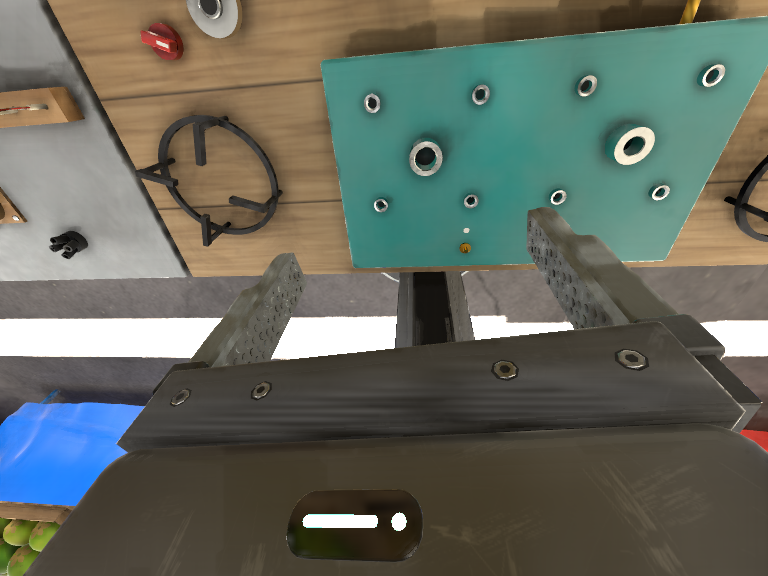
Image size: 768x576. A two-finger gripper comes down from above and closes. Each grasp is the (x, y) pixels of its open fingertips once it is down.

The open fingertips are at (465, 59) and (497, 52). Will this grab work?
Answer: No

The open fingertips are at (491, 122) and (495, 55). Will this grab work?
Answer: No

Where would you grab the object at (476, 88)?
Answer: [[469, 113], [489, 73]]

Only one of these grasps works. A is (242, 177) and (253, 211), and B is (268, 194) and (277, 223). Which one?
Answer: A

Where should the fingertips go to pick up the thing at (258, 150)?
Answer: [[198, 108], [221, 169]]

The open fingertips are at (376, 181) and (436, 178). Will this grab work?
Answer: No

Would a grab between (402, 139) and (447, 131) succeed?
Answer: No

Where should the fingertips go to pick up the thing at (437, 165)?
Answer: [[401, 159], [449, 150]]

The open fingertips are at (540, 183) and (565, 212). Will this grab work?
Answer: Yes

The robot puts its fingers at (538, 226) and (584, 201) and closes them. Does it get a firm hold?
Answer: No

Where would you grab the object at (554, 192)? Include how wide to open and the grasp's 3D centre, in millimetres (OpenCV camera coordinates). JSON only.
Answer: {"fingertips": [[543, 206], [570, 182]], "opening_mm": 39, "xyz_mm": [218, -118, 392]}

